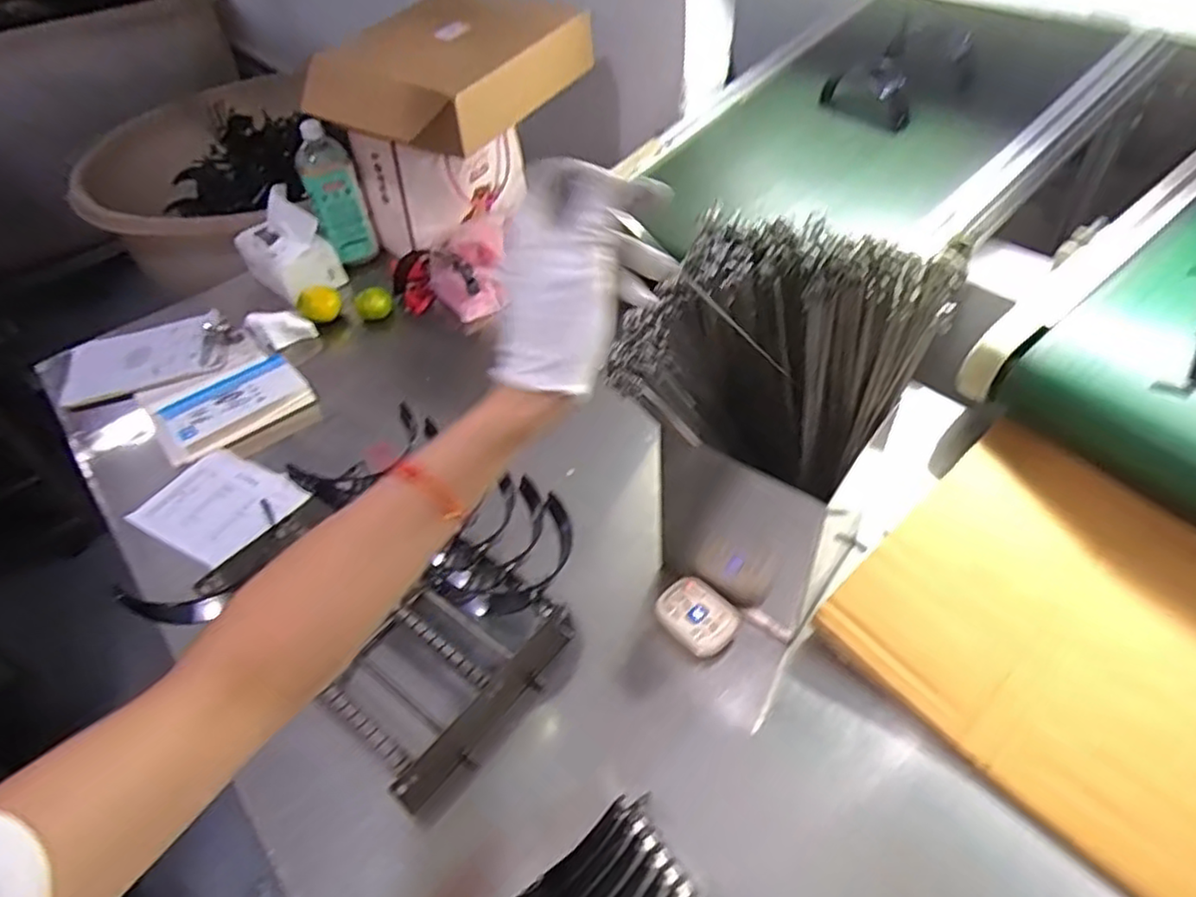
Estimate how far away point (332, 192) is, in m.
1.028
